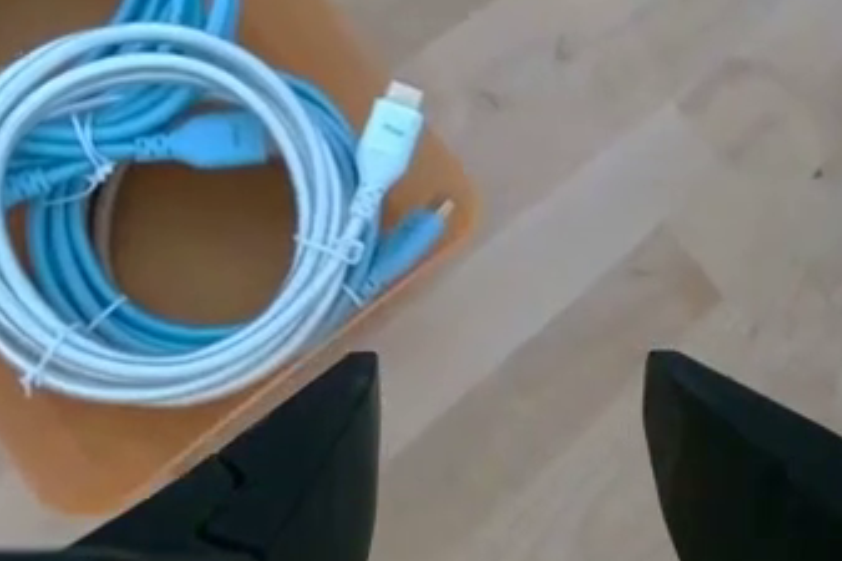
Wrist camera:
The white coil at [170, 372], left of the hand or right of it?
Left
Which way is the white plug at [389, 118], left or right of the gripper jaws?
Left
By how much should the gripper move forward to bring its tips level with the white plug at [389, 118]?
20.4 cm
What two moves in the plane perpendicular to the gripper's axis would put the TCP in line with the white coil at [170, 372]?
10.2 cm to the left, 8.3 cm down
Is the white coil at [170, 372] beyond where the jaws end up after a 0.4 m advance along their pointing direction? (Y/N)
N
